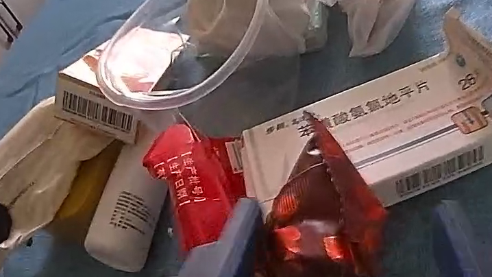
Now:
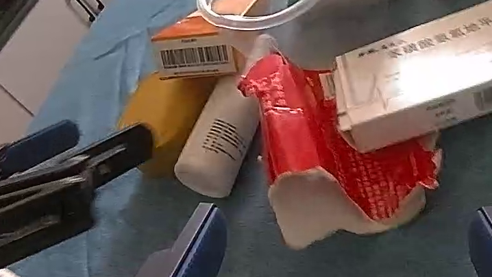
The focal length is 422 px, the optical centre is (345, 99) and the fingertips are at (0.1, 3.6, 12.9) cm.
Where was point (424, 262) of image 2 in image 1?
out of view
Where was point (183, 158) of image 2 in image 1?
[92, 232]
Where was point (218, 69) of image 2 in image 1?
[120, 136]
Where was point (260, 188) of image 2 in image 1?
[172, 262]
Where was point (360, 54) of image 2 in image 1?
[268, 129]
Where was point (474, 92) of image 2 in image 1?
[396, 181]
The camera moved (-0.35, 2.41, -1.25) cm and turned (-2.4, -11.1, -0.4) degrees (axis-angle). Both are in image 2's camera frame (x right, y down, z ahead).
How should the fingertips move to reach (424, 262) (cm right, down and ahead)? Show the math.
In image 1: out of view, so can't triangulate
Estimated depth: about 14.1 cm
Right of the camera: about 2.8 cm
Down from the camera: about 5.8 cm
Offset = (right, down, depth) - fingertips = (2.8, 5.8, 14.1) - (0.1, 3.6, 12.9) = (2.7, 2.2, 1.2) cm
Between the fingers? no
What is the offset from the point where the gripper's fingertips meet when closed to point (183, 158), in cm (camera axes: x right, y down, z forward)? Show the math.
In image 1: (92, 232)
Lens distortion: too large to triangulate
Estimated depth: about 18.9 cm
Right of the camera: about -7.7 cm
Down from the camera: about 2.8 cm
Offset = (right, down, depth) - fingertips = (-7.7, 2.8, 18.9) - (0.1, 3.6, 12.9) = (-7.8, -0.8, 6.0) cm
Between the fingers? no
